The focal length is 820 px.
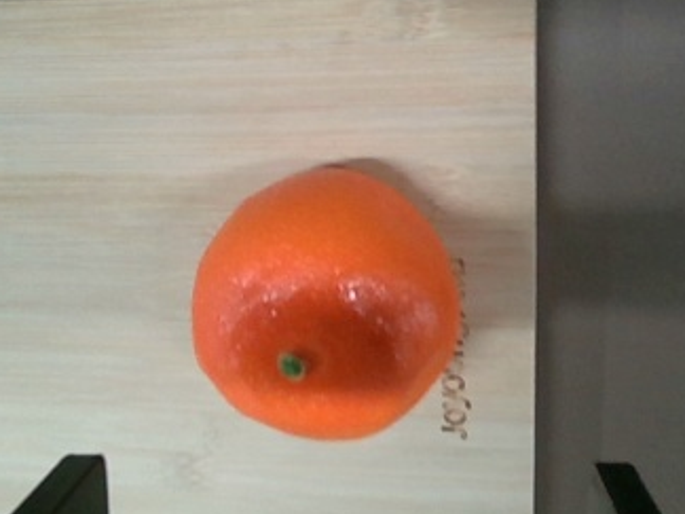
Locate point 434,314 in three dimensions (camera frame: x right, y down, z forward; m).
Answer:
(0.025, 0.015, 0.218)

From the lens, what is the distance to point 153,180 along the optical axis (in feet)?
0.865

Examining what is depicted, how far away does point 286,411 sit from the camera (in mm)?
225

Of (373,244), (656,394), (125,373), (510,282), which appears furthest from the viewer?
(125,373)

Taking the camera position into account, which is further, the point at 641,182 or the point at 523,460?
the point at 523,460

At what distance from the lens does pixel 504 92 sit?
0.228 meters

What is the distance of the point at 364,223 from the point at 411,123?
0.135 feet

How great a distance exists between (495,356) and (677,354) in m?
0.061

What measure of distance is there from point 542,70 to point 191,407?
171 mm

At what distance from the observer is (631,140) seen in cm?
23.9

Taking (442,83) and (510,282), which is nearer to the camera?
(442,83)

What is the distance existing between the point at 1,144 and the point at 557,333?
0.629ft

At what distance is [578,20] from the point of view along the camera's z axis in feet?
0.742

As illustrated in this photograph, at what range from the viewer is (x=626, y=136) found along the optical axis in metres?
0.239

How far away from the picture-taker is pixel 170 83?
247 millimetres

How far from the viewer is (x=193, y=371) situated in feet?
0.970

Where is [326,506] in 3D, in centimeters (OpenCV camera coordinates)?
(-0.5, 9.2, 31.3)

